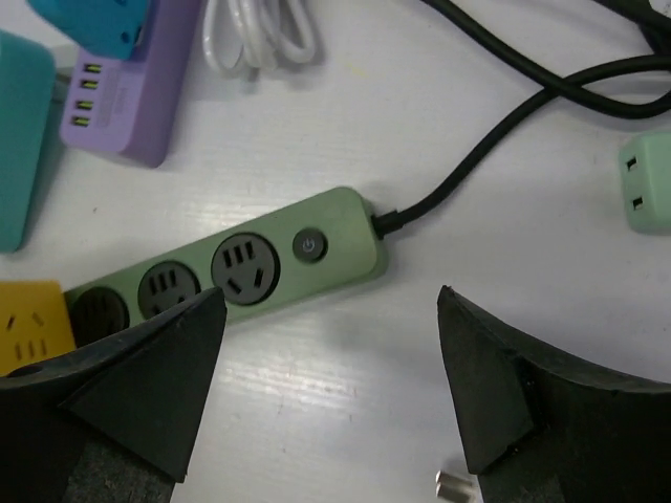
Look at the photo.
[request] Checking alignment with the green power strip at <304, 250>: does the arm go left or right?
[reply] left
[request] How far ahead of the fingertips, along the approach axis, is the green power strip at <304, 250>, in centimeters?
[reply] 4.3 centimeters
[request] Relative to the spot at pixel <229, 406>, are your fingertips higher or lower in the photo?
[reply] higher
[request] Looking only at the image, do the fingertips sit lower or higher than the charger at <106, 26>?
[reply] lower
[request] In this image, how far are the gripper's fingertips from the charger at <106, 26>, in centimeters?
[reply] 17.7 centimeters
